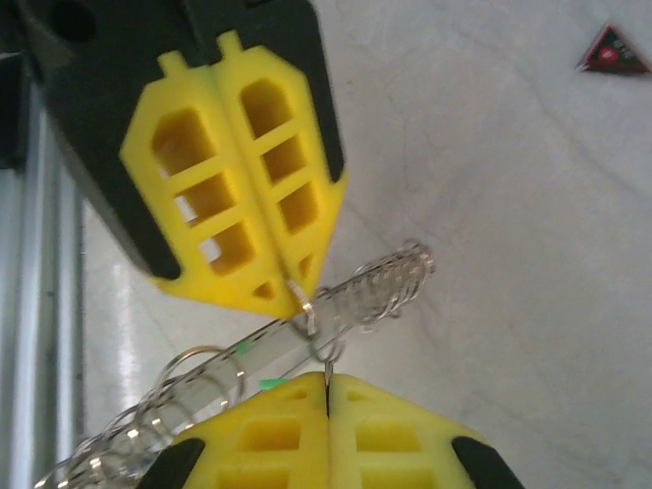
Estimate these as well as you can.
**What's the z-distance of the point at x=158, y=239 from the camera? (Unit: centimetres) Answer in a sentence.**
Seen from the camera, the point at x=158, y=239 lies at a depth of 7.1 centimetres.

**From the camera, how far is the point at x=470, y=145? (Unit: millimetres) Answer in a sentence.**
The distance from the camera to the point at x=470, y=145 is 301 millimetres.

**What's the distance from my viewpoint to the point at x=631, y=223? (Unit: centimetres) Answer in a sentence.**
Measured from the camera, the point at x=631, y=223 is 28.4 centimetres away.

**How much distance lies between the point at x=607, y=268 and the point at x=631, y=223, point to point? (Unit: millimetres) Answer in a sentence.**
The real-world distance between the point at x=607, y=268 and the point at x=631, y=223 is approximately 44 millimetres.

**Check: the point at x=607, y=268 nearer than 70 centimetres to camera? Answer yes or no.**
yes

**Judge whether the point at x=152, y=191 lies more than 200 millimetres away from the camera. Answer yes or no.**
no

